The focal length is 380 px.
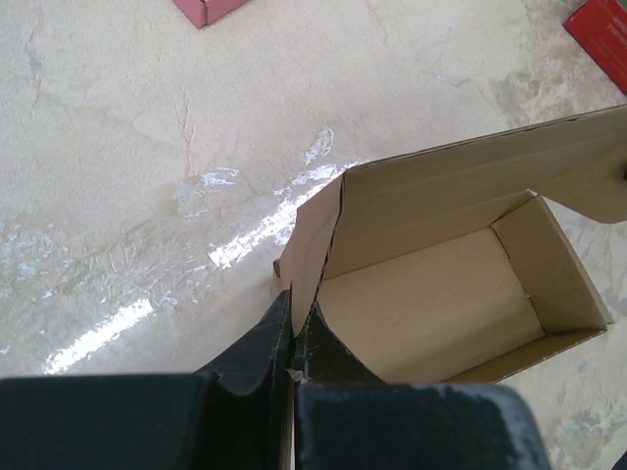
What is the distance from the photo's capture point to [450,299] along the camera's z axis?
268 mm

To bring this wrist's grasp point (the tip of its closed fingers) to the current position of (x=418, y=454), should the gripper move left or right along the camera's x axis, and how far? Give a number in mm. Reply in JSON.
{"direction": "right", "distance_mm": 16}

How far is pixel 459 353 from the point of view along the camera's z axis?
0.861 feet

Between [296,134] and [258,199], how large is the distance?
0.179 feet

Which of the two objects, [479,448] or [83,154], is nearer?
[479,448]

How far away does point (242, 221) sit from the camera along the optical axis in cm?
25.3

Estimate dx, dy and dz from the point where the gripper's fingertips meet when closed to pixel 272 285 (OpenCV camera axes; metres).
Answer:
(-0.022, 0.006, 0.095)

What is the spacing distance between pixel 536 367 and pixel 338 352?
0.869ft

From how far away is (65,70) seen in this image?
0.241m

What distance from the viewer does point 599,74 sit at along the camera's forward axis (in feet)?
1.120

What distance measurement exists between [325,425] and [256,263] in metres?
0.224

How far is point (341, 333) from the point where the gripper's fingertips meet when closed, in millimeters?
111

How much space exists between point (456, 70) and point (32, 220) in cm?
32.0

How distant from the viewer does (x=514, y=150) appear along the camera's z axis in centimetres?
12.4

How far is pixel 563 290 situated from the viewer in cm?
24.6

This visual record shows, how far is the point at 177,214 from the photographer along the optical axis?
0.802ft

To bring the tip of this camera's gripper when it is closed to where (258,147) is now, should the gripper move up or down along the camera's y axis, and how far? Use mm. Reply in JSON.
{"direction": "up", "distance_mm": 87}

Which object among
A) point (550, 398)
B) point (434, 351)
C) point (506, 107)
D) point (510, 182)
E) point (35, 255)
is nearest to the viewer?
point (510, 182)

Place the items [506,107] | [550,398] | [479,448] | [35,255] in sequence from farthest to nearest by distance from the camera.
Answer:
[506,107]
[550,398]
[35,255]
[479,448]

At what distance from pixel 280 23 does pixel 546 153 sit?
0.719 ft

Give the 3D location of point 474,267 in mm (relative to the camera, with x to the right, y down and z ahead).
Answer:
(112, 22, 276)

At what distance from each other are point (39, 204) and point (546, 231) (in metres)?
0.315

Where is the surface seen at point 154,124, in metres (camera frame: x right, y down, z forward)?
(-0.109, -0.074, 0.249)

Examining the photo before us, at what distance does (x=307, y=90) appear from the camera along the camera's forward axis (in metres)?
0.276

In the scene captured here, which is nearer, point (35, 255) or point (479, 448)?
point (479, 448)

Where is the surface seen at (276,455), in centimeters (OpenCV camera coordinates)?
(-0.8, 3.9, 6.8)

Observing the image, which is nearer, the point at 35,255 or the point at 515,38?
the point at 35,255
